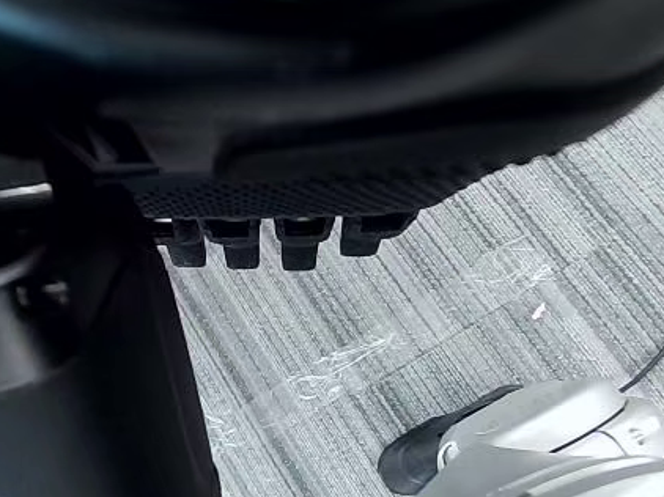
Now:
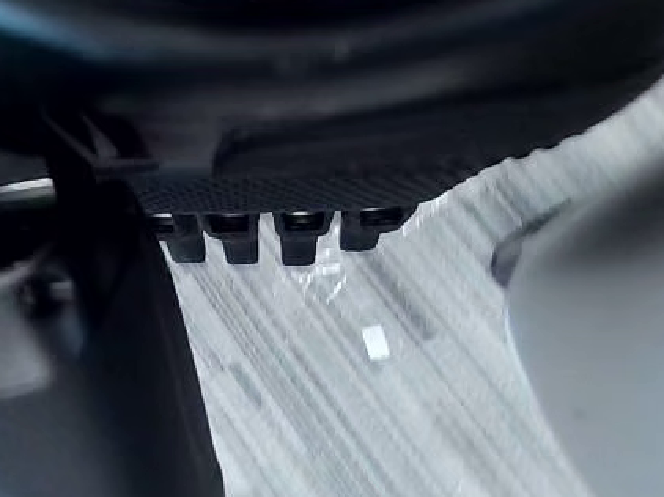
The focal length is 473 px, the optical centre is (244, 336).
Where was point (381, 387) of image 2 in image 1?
out of view
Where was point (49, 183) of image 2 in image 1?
on the gripper
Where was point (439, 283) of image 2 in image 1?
[339, 485]
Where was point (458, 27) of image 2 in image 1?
on the gripper
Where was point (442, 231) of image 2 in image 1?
[344, 437]
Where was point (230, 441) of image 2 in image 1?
out of view
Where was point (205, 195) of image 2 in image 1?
on the gripper
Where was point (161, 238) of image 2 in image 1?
on the gripper
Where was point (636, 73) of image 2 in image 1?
on the gripper
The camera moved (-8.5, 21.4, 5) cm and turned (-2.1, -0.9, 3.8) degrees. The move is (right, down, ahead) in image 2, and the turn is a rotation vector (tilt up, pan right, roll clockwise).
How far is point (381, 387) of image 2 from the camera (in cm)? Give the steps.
In image 1: out of view, so can't triangulate
Depth ~ 55.6 cm
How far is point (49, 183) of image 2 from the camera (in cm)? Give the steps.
In image 1: it moves with the camera, so can't triangulate
Depth ~ 4.8 cm
